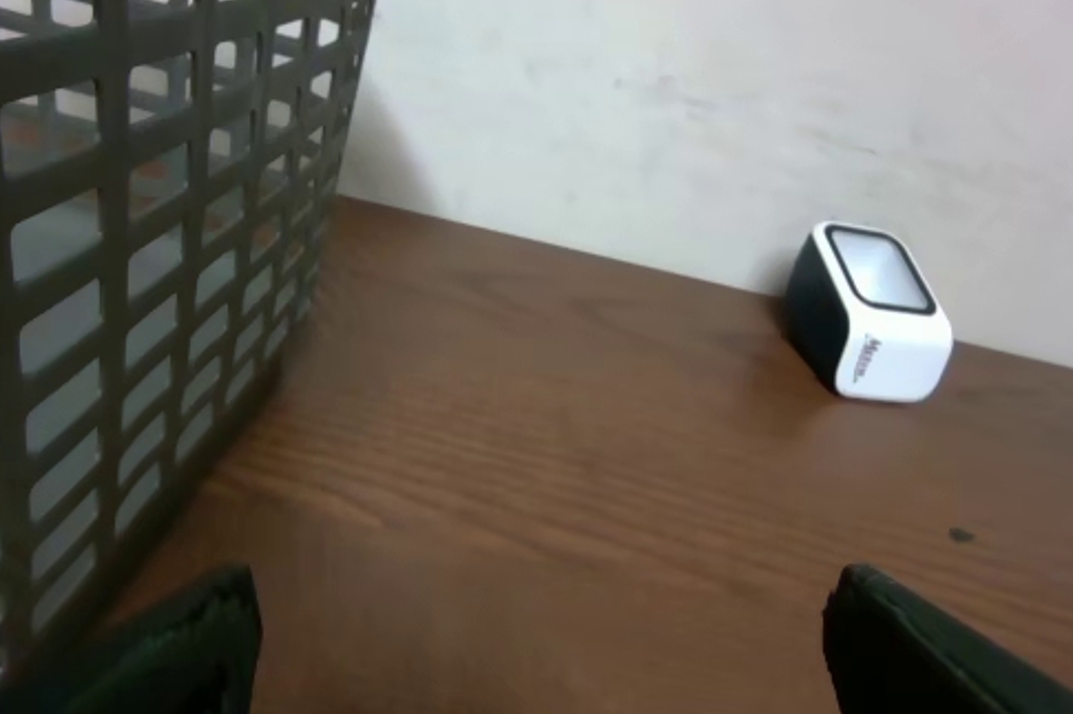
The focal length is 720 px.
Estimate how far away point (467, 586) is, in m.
0.305
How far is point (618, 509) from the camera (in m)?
0.366
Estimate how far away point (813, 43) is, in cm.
53.0
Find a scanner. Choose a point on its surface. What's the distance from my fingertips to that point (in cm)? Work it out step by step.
Where the fingertips would meet: pixel (531, 603), depth ≈ 9.5 cm
Scanner: pixel (868, 312), depth ≈ 48.9 cm
Ahead = object depth - fingertip depth = 48.9 - 9.5 = 39.4 cm
Right of the fingertips ≈ 22.6 cm
Down from the fingertips ≈ -5.8 cm
Distance = √(ahead² + right² + down²) = √(39.4² + 22.6² + (-5.8)²) = 45.8 cm
